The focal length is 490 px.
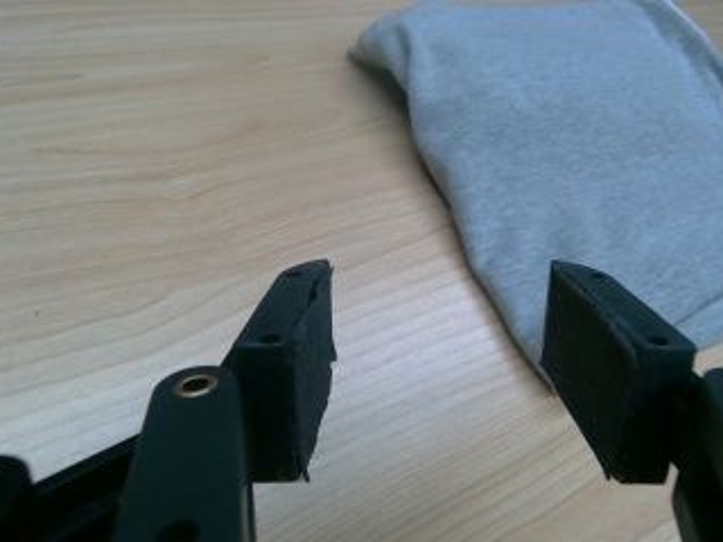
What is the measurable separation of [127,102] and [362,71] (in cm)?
13.3

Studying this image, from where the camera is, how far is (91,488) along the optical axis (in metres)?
0.06

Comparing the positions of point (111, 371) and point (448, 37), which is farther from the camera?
point (448, 37)

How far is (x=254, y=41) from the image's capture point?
305 millimetres

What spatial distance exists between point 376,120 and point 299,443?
0.22 metres

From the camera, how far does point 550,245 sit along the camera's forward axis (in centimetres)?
20.8

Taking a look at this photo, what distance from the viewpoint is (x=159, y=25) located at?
302mm

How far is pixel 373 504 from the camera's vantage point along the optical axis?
144mm

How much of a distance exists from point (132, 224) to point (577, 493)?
0.623 ft

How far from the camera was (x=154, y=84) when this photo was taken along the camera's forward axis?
0.26 metres

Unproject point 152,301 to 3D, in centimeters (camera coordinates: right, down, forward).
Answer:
(-7.4, 1.1, 17.9)

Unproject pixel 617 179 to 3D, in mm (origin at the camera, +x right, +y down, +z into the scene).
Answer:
(128, -46, 236)

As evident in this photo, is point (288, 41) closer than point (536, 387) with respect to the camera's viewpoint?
No

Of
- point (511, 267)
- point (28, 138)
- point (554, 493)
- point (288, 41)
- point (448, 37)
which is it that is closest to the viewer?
point (554, 493)

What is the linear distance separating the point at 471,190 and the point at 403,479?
124mm

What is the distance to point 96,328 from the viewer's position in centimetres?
17.0

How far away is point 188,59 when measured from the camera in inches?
11.13

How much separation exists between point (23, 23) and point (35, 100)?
77 mm

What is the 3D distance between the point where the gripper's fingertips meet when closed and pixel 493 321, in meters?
0.09

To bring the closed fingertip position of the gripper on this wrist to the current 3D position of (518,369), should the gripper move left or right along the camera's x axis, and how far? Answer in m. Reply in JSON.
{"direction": "right", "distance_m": 0.042}

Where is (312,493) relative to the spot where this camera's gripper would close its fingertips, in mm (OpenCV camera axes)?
(-31, 58, 32)

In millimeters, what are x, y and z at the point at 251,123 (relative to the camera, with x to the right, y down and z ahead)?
(-55, -75, 252)

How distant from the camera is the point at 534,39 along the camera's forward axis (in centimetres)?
26.5

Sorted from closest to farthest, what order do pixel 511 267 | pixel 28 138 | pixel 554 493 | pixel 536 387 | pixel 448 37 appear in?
pixel 554 493
pixel 536 387
pixel 511 267
pixel 28 138
pixel 448 37

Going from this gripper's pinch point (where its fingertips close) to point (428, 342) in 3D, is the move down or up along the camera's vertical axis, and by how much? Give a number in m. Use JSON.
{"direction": "down", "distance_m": 0.019}

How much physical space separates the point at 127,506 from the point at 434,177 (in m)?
0.20

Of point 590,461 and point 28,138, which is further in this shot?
point 28,138
